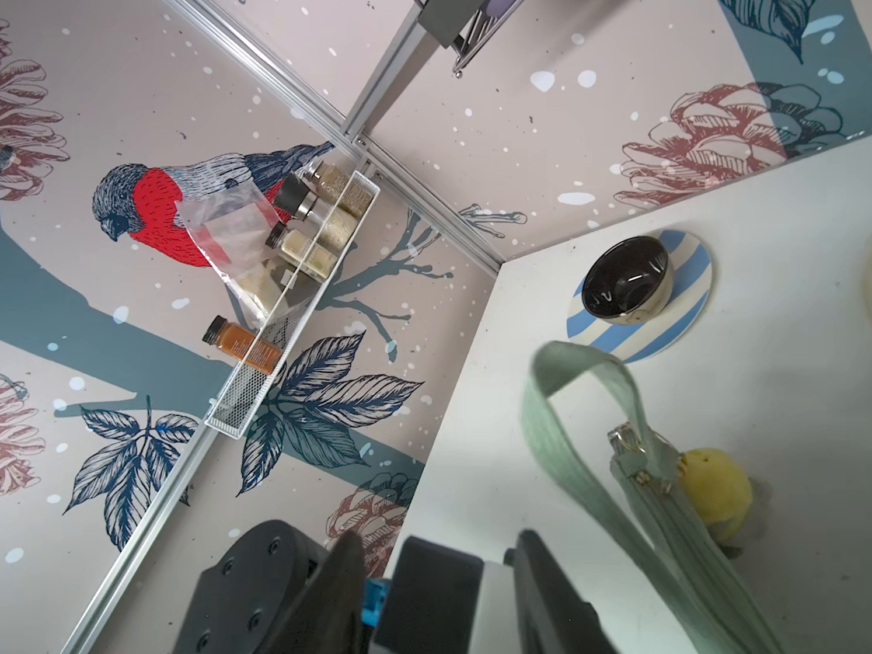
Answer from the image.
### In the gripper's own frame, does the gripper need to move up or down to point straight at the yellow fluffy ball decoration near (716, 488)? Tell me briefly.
The gripper should go down.

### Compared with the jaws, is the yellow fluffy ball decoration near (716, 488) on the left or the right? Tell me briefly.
The answer is right.

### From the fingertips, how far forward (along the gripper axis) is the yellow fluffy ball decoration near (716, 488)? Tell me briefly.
The yellow fluffy ball decoration near (716, 488): 15.8 cm.

